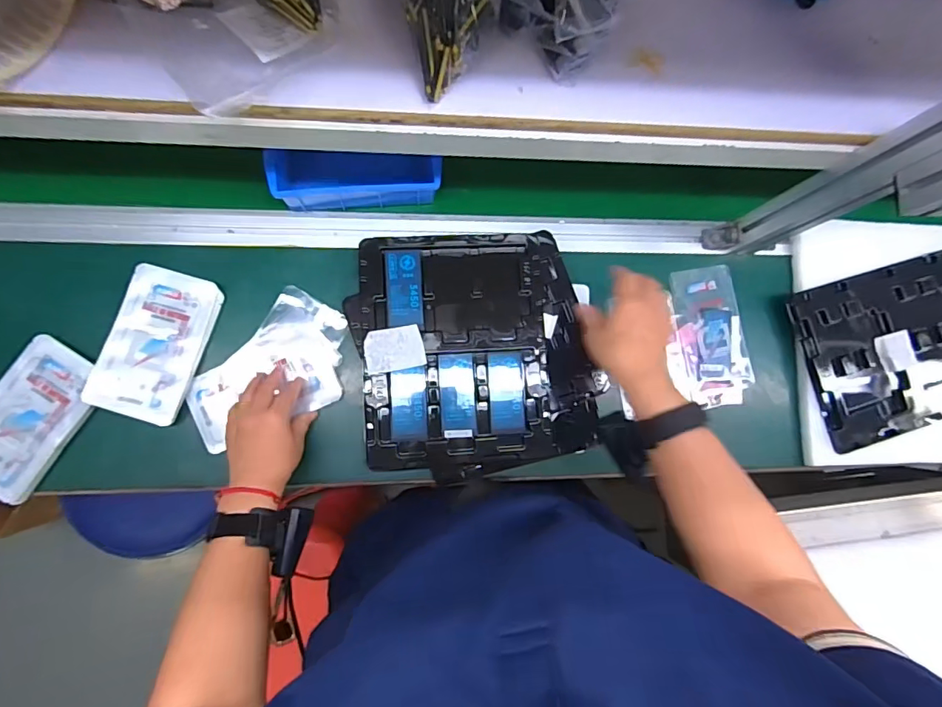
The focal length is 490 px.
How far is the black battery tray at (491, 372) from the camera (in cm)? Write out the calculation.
Edge pixels: (362, 379), (606, 381)
Physical span ≈ 30.4 cm
Span in pixels = √((606 - 362)² + (381 - 379)²) = 244 px
Depth = focal length × physical span / span in pixels = 490 × 30.4 / 244 = 61.0 cm
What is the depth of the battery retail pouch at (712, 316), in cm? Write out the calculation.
Edge pixels: (697, 268), (721, 379)
Physical span ≈ 15.5 cm
Span in pixels = √((721 - 697)² + (379 - 268)²) = 114 px
Depth = focal length × physical span / span in pixels = 490 × 15.5 / 114 = 66.6 cm
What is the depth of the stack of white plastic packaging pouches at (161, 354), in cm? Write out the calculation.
Edge pixels: (184, 274), (124, 415)
Physical span ≈ 18.1 cm
Span in pixels = √((184 - 124)² + (415 - 274)²) = 153 px
Depth = focal length × physical span / span in pixels = 490 × 18.1 / 153 = 58.0 cm
